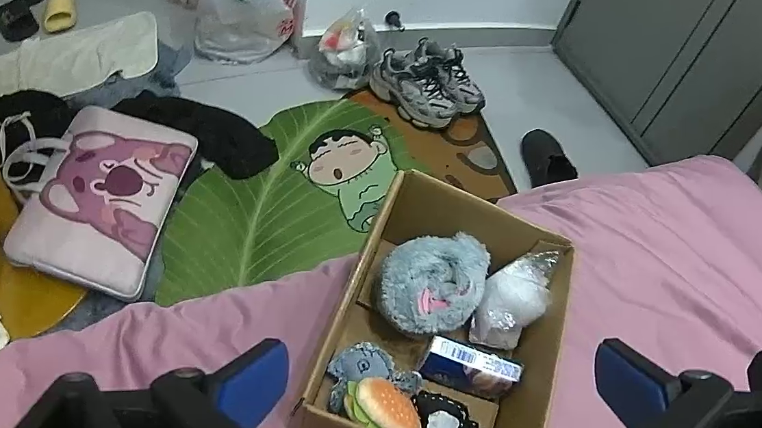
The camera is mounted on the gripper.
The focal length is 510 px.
> How far should the jaws open to grab the blue felt toy at pixel (431, 278)?
3.1in
> Need the closer of the cardboard box at pixel (420, 204) and the pink bed sheet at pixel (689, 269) to the camera.
The cardboard box
> What distance separates the cardboard box at pixel (420, 204) from the blue felt toy at pixel (431, 278)?
2.3in
> Give me the depth of the blue felt toy at pixel (431, 278).
14.7in
